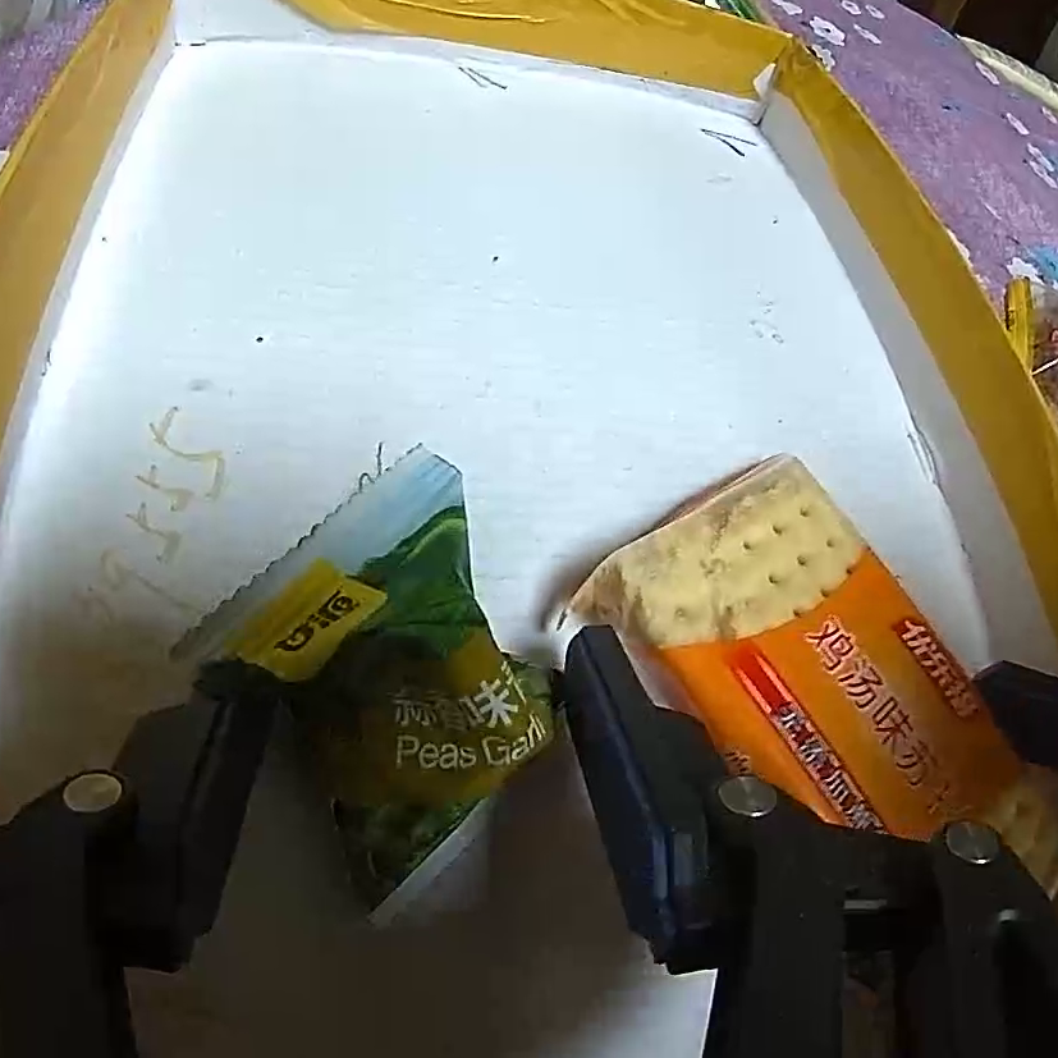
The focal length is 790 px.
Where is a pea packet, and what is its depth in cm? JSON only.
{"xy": [367, 631], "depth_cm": 10.1}
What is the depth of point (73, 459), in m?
0.143
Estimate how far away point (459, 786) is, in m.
0.098
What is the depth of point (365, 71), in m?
0.241
